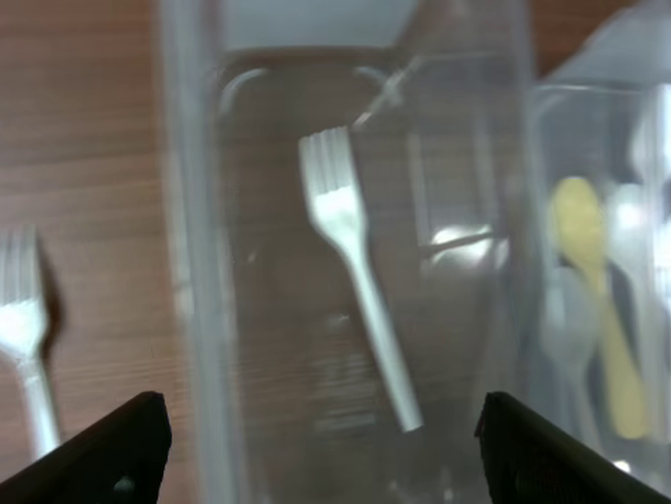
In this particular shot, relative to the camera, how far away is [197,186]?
0.792 feet

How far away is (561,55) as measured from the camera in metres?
0.283

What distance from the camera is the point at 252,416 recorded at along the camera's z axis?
24.1 cm

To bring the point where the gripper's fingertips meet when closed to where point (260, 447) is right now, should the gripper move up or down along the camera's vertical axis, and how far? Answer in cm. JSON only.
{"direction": "down", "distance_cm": 7.0}

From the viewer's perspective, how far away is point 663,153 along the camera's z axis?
27.6 cm

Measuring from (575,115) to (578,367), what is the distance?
6.02 inches

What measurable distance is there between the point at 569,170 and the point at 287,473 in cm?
24.1

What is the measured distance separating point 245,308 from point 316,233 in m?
0.056

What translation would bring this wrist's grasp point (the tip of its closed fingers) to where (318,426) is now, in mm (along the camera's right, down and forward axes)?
(-7, 61, 152)

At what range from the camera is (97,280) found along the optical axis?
0.756 feet

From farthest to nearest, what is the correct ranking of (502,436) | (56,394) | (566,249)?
(566,249) → (56,394) → (502,436)

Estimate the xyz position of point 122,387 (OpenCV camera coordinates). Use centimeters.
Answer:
(-11.0, 6.9, 23.0)

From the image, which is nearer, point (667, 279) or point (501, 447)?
point (501, 447)

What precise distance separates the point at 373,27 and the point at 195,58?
97 mm

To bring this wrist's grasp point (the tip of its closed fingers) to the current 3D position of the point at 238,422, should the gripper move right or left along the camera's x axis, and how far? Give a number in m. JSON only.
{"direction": "left", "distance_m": 0.049}

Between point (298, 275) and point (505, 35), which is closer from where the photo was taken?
point (298, 275)

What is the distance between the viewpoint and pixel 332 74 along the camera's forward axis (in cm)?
25.7

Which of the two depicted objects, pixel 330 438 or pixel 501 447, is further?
pixel 330 438

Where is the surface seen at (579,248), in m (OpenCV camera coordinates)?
(0.145, -0.002, 0.270)

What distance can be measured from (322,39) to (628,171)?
19.8 centimetres

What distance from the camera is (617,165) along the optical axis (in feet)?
0.901

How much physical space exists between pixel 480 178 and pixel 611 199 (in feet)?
0.266

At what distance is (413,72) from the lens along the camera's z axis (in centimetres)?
26.4

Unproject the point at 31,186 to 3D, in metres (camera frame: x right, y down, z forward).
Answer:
(-0.155, -0.033, 0.227)

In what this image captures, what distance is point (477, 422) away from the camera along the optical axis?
263mm

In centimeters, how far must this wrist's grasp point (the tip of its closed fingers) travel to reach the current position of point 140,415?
3.6

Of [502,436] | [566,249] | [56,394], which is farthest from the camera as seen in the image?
[566,249]
